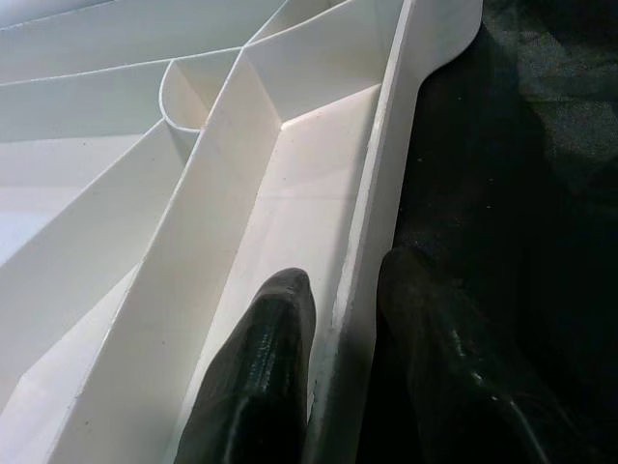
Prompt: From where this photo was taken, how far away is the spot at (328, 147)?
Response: 16.7 cm.

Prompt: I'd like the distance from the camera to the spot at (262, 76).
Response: 17.1 cm.

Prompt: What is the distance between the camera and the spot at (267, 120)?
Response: 17.9 cm.

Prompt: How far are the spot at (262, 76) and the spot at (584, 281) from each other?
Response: 14.1 cm.

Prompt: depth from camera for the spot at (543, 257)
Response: 10.4 cm.

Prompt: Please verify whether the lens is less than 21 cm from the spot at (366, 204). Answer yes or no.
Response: Yes.

